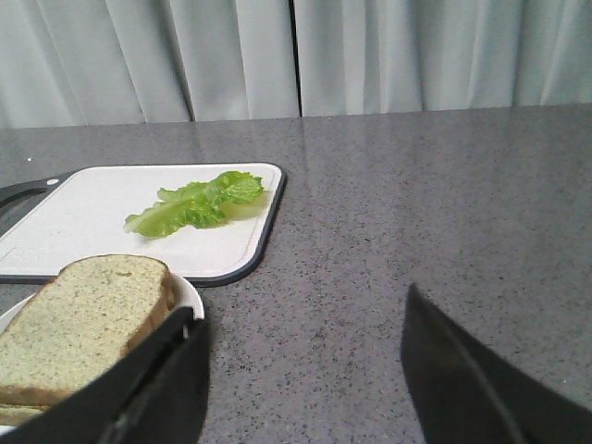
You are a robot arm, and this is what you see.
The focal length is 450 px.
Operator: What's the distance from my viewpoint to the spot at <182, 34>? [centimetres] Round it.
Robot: 73 centimetres
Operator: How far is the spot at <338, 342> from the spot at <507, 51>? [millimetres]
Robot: 556 millimetres
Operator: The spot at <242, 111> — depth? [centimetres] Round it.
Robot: 80 centimetres
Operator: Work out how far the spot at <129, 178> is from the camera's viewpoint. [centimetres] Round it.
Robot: 63 centimetres
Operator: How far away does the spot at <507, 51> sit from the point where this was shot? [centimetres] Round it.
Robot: 69 centimetres
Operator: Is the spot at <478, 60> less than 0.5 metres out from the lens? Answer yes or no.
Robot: no
